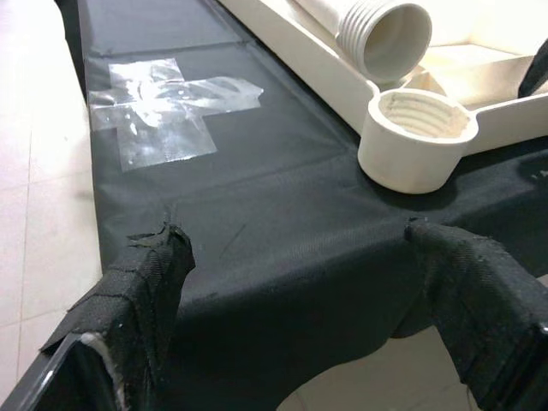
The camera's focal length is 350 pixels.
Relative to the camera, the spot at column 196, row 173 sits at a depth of 21 centimeters.
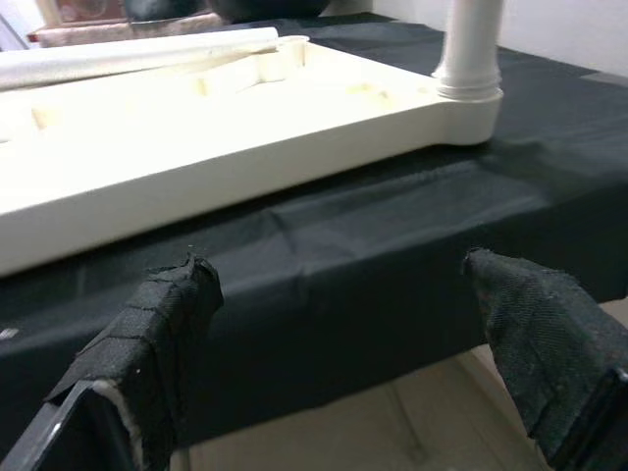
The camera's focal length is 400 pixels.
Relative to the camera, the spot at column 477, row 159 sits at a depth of 27 centimeters.
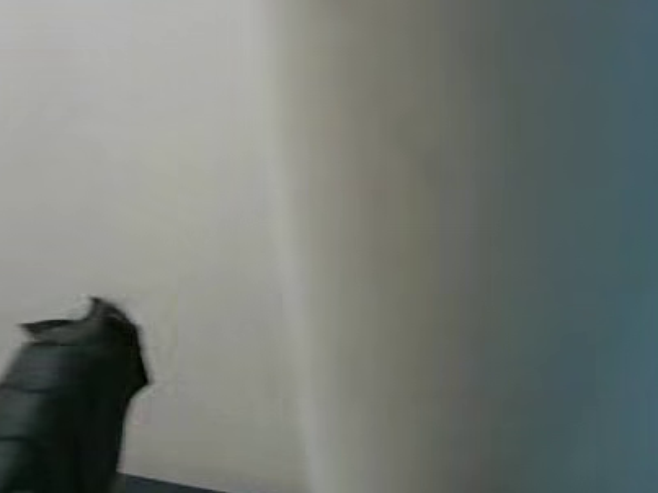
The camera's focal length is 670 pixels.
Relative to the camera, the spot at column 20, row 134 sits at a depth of 42 centimeters.
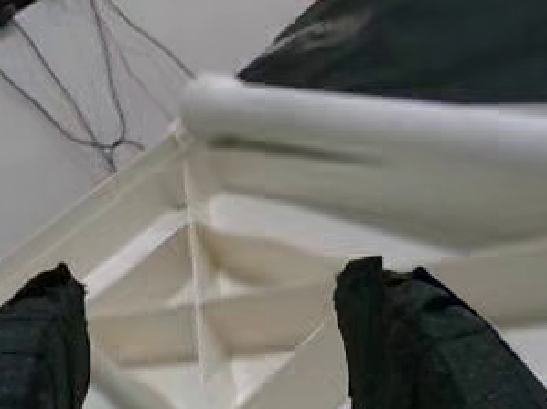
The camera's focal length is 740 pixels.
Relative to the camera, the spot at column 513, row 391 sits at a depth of 7 centimeters.
